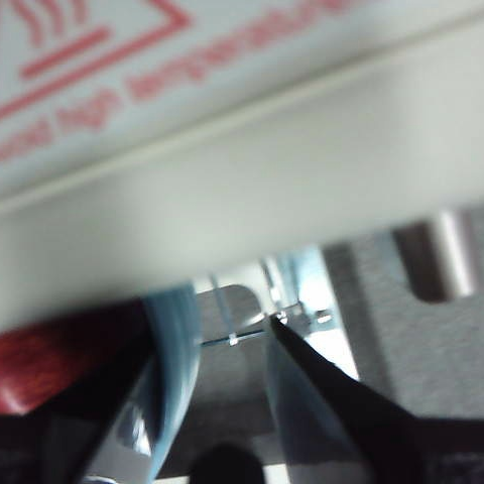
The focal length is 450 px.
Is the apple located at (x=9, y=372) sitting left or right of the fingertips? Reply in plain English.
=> The apple located at (x=9, y=372) lies to the gripper's left.
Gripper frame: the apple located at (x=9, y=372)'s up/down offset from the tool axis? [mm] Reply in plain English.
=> The up/down move of the end effector in its own frame that lines it up with the apple located at (x=9, y=372) is 6mm down.
